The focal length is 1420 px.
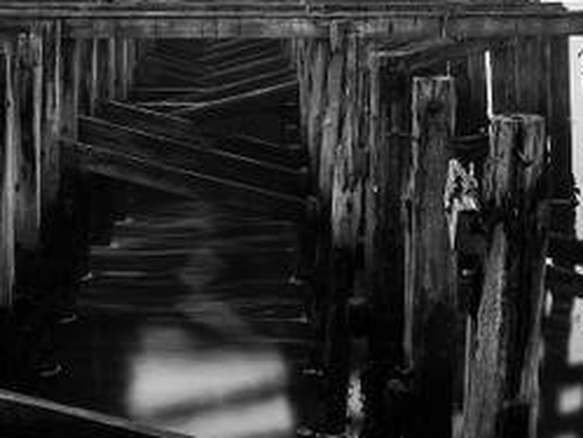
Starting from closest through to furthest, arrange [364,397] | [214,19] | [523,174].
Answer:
[523,174] → [364,397] → [214,19]

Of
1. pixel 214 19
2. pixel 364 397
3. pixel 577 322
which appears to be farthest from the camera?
pixel 577 322

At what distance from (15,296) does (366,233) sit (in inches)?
73.3

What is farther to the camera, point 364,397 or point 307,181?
point 307,181

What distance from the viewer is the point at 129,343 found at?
9592 mm

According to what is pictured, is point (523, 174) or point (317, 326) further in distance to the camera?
point (317, 326)

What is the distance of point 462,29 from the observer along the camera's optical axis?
898 cm

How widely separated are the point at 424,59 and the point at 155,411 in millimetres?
3102

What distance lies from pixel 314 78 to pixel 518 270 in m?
5.49

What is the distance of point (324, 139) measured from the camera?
8.42 m

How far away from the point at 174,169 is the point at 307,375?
1563mm

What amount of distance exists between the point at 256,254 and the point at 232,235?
772 millimetres

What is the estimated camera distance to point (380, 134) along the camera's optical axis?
6.77 m

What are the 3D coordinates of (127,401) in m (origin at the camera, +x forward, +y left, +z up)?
(8.45, 0.97, -1.08)

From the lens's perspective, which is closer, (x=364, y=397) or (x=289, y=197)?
(x=364, y=397)

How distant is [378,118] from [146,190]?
24.0 feet

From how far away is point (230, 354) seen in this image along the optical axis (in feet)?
30.8

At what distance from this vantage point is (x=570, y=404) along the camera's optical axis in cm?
892

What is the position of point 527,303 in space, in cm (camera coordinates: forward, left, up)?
(408, -67, -24)

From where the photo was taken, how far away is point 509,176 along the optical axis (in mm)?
4060

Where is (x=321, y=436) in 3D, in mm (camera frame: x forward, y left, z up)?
(7715, -162, -1171)

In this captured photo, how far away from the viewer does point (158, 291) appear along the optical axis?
36.1ft

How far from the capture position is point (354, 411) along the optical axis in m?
7.91
